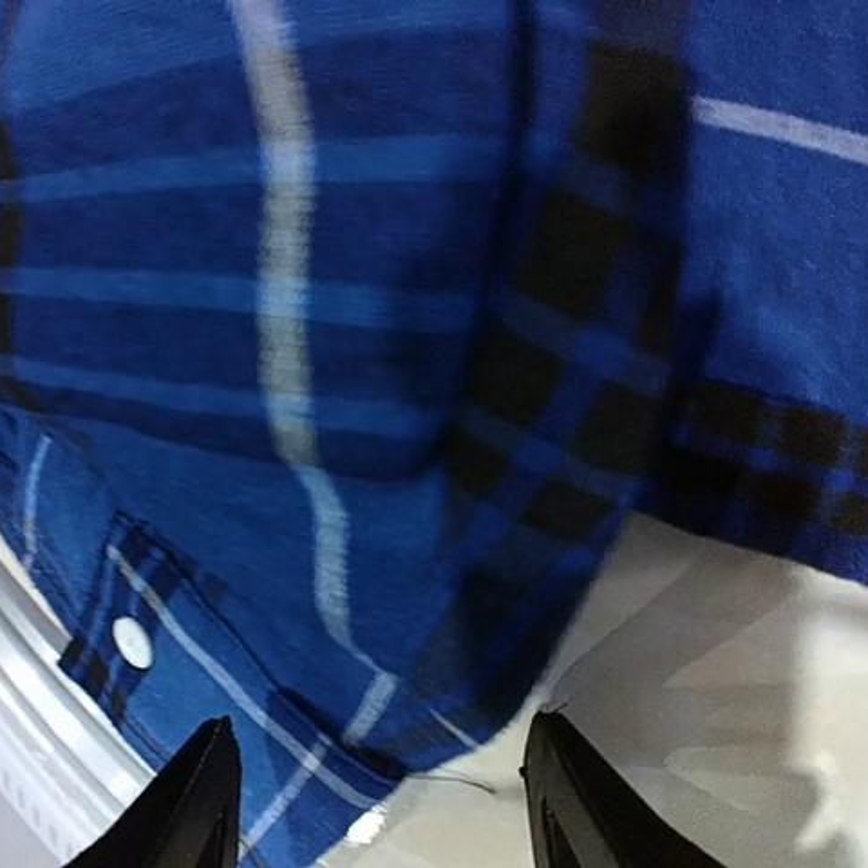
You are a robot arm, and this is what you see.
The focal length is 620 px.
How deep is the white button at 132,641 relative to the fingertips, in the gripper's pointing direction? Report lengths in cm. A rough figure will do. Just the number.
3

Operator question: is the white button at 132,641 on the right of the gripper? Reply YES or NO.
NO.

